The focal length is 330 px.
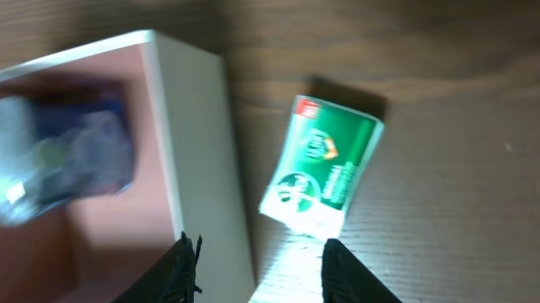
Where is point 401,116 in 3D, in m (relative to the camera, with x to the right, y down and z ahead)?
(0.088, -0.023, 0.223)

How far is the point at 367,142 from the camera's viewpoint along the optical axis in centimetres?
20.6

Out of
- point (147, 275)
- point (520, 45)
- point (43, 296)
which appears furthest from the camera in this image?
point (43, 296)

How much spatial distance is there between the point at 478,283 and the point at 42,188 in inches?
11.39

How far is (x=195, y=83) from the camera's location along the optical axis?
0.215 meters

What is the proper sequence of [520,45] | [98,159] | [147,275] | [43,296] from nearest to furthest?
[147,275], [520,45], [98,159], [43,296]

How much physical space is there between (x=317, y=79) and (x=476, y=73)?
9.9 cm

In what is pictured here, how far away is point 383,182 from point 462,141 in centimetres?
5.6

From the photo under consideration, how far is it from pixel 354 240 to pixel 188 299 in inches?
7.01

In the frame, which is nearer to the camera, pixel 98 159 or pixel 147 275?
pixel 147 275

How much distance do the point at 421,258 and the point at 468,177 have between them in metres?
0.063

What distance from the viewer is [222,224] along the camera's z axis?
226mm

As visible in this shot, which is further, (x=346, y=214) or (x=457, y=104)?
(x=346, y=214)

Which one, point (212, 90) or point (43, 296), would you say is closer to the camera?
point (212, 90)

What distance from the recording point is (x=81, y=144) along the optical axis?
0.238 m

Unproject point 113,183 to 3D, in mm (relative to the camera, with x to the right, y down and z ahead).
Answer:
(-130, 26, 271)

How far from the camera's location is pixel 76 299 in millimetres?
298

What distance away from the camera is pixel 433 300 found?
22.9 cm

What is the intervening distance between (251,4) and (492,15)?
0.158 m

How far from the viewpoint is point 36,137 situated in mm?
206

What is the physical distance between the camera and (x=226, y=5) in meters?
0.251

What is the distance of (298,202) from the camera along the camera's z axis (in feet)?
0.706

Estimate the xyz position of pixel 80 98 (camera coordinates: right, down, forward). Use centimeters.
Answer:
(-15.7, -4.4, 26.7)
